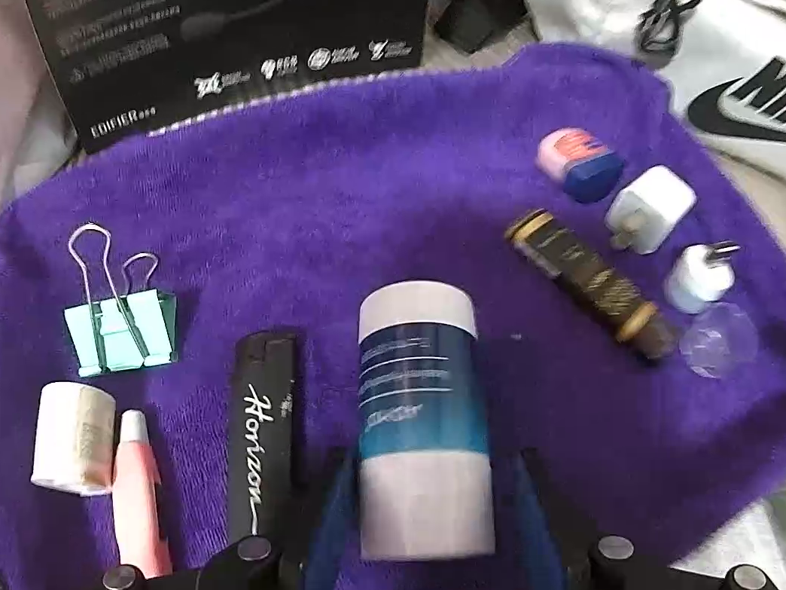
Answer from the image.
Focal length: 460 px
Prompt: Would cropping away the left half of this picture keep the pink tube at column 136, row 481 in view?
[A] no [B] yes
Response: A

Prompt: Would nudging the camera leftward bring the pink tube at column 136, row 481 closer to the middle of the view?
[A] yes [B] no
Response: A

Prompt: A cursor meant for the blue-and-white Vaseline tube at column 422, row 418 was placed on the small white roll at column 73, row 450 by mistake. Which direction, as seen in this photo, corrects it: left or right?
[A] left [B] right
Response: B

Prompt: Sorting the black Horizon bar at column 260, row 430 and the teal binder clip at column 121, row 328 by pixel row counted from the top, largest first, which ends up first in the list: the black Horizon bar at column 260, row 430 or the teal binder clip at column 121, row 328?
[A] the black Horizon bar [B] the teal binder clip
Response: A

